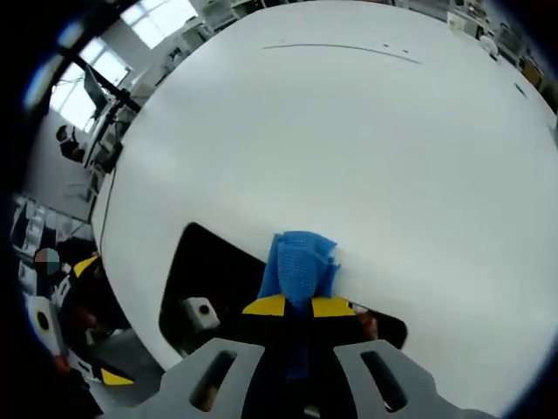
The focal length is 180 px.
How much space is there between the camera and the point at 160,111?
306 millimetres

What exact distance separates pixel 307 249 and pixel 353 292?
0.054 meters

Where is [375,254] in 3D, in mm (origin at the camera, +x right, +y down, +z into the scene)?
(63, 31, 125)

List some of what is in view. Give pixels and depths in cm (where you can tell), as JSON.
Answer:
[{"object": "table", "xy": [349, 131], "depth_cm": 15.7}, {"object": "blue cloth", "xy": [300, 265], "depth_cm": 10.5}, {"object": "mirror", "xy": [200, 271]}]

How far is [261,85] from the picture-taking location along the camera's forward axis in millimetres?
212

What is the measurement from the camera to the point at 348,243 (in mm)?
133

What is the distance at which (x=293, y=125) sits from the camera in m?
0.176

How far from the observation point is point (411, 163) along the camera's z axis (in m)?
0.134

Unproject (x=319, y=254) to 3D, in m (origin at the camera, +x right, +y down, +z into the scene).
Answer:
(0.018, 0.025, 0.111)

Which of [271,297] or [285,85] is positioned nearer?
[271,297]

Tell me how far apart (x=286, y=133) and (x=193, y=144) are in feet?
0.445

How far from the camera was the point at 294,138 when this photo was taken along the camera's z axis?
17.1 cm

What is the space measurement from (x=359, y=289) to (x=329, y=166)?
0.104 m

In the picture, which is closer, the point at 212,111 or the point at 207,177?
the point at 207,177

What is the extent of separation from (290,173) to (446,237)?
149 millimetres

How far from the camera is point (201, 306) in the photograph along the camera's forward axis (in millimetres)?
146

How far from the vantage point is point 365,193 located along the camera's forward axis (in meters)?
0.139
